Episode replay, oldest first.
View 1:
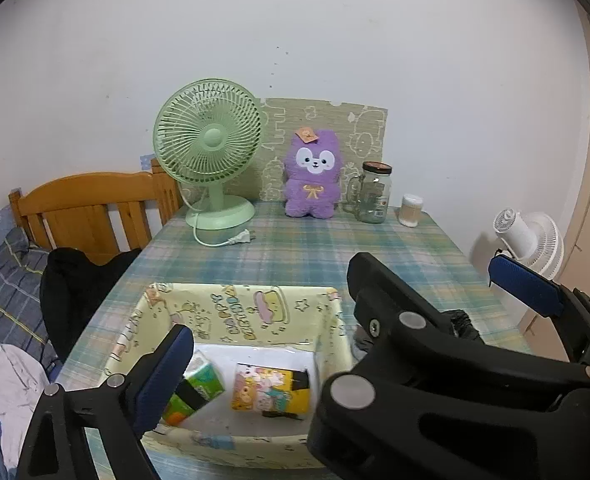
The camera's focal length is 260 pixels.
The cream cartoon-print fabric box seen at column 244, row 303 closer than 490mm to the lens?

Yep.

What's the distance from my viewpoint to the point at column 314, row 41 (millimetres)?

500

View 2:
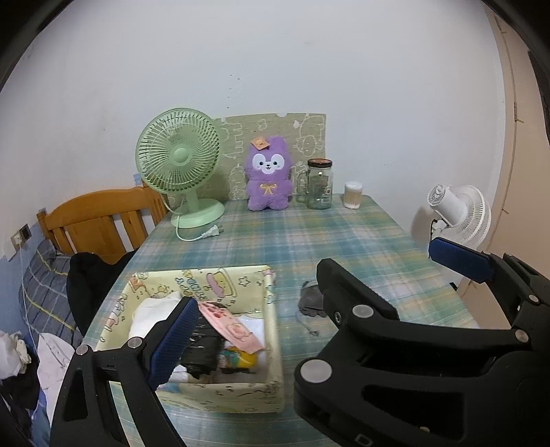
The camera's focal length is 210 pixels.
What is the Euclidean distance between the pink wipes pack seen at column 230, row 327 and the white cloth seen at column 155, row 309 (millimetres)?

92

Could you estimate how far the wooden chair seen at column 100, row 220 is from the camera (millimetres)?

671

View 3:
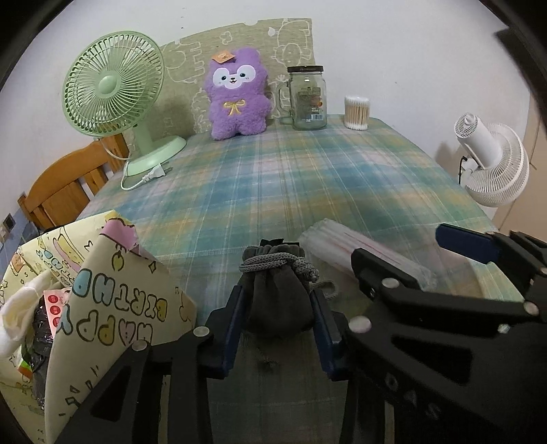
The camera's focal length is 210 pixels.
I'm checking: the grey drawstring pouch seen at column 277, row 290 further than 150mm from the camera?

Nope.

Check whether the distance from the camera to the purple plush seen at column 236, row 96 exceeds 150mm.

Yep.

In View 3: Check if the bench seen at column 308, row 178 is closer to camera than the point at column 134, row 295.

Nope.

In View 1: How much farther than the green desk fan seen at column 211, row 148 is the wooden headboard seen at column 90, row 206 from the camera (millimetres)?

236

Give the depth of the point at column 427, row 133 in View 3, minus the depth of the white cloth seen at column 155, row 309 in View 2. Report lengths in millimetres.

269

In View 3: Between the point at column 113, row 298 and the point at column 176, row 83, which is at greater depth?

point at column 176, row 83

